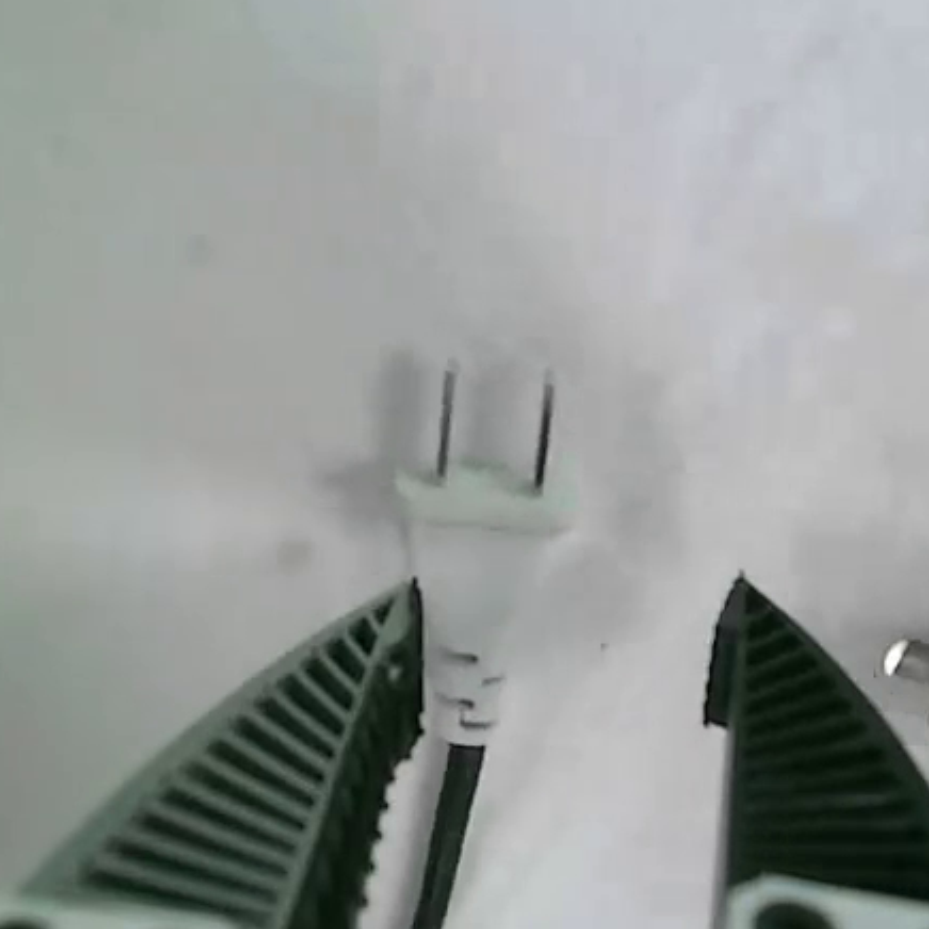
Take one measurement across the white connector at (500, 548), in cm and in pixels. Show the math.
Actual span ≈ 2.0 cm
Edge pixels: (412, 562), (553, 540)
Span in the image = √((553 − 412)² + (562 − 540)²) = 143 px
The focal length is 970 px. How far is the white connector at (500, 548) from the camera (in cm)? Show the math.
Distance = focal length × actual span ÷ span in the image = 970 × 2.0 ÷ 143 = 13.6 cm
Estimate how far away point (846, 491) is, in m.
0.13
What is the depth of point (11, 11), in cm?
11.3
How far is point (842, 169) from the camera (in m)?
0.12
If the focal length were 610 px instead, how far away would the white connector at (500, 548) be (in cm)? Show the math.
Distance = focal length × actual span ÷ span in the image = 610 × 2.0 ÷ 143 = 8.5 cm
